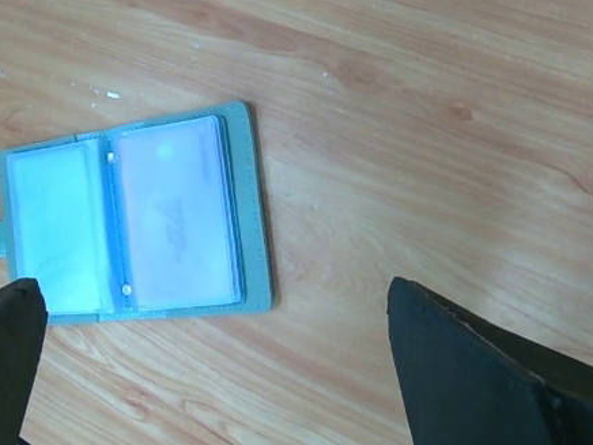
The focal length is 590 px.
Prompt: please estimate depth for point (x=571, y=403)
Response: The distance from the camera to point (x=571, y=403) is 0.077 metres.

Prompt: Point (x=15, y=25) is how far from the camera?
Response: The depth of point (x=15, y=25) is 0.320 metres.

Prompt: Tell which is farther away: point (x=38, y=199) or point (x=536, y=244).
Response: Of the two, point (x=38, y=199) and point (x=536, y=244), the farther is point (x=38, y=199).

